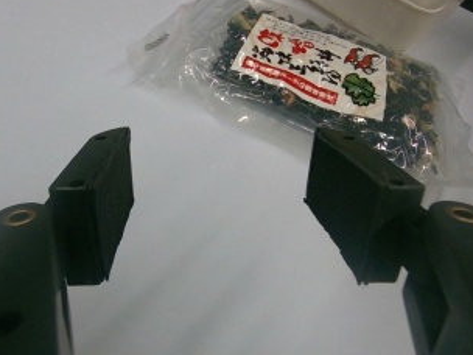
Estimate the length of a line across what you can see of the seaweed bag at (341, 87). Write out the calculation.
Real span ~ 28.3 cm
Endpoints: (159, 26), (468, 131)
Span in pixels = sqrt((468 - 159)**2 + (131 - 26)**2) = 326 px
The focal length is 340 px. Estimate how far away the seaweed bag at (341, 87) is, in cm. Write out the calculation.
Distance = focal length * real span / span in pixels = 340 * 28.3 / 326 = 29.5 cm
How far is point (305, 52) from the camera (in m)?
0.287
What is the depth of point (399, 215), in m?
0.079
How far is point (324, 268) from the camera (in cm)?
19.9
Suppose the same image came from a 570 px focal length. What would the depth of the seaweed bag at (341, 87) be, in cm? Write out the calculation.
Distance = focal length * real span / span in pixels = 570 * 28.3 / 326 = 49.5 cm
